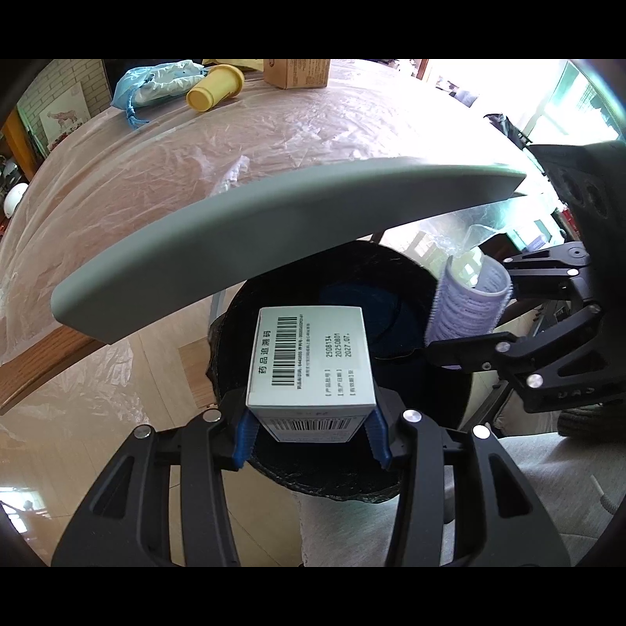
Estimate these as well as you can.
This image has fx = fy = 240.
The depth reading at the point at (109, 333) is 70 mm.
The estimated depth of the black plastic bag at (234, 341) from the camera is 189 mm.
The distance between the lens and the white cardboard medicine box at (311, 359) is 85 mm.
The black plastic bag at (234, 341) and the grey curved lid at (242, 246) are 129 mm apart.
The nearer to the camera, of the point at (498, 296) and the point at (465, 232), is the point at (498, 296).
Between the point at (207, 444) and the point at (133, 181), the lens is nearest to the point at (207, 444).
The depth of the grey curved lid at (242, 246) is 74 mm.
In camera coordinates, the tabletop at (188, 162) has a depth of 93 mm.
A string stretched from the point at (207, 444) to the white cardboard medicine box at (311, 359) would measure 47 mm.
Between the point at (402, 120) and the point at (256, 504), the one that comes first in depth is the point at (402, 120).
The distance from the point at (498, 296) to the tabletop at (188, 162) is 167 mm.
